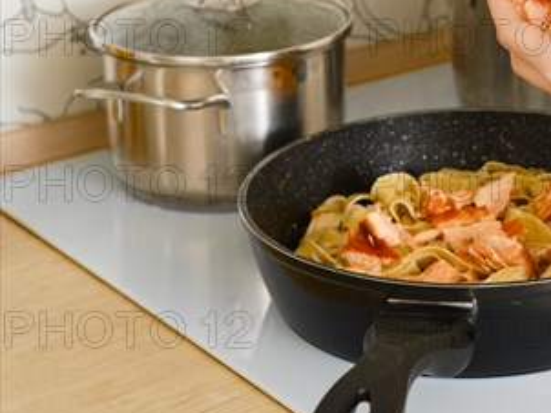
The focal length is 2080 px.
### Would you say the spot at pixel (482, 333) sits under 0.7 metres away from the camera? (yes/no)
No.

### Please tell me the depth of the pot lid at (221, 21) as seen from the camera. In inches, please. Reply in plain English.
Relative to the camera, the pot lid at (221, 21) sits at a depth of 52.9 inches.

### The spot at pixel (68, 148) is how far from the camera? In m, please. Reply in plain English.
From the lens, the spot at pixel (68, 148) is about 1.432 metres away.

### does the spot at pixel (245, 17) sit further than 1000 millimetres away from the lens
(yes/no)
Yes.

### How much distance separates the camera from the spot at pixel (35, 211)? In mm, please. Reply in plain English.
The camera sees the spot at pixel (35, 211) at a depth of 1348 millimetres.

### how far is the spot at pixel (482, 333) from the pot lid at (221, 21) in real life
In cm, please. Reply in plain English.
From the pot lid at (221, 21) to the spot at pixel (482, 333) it is 31.7 centimetres.

